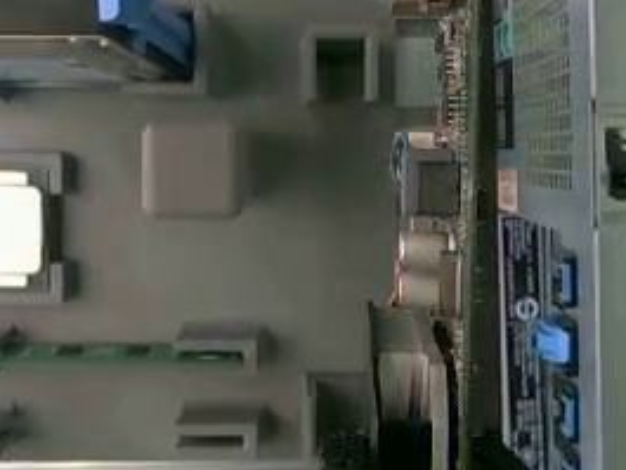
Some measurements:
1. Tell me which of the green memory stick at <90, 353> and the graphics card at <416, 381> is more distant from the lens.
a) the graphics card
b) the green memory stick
b
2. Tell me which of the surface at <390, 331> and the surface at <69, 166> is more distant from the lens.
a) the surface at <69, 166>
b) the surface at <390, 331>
a
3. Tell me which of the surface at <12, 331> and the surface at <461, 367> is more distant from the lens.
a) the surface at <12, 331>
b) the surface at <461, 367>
a
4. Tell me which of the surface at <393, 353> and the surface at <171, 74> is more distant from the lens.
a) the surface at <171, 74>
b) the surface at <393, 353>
a
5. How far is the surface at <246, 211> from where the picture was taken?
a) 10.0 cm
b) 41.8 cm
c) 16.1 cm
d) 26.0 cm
b
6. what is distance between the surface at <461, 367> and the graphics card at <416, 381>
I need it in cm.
0.8 cm
